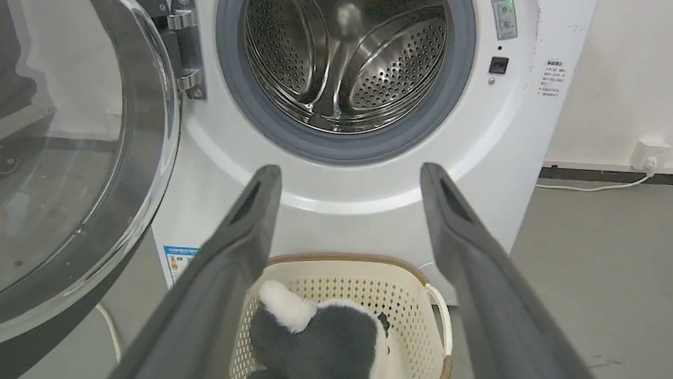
Any idea how far the surface at (587,102) is from the surface at (621,92)? -> ~9.8 centimeters
Distance from the surface at (141,257) to the surface at (626,316)? -> ~101.6 centimeters
Looking at this photo, is the surface at (626,316) or the surface at (626,192) farther from where the picture was taken? -> the surface at (626,192)
Find the distance between the surface at (626,192) and the surface at (644,215). -> ~12.3 centimeters
Is the surface at (141,257) out past 57 centimeters from the camera? Yes or no? -> yes
The surface at (359,266) and the surface at (587,102): which one is nearer to the camera? -> the surface at (359,266)
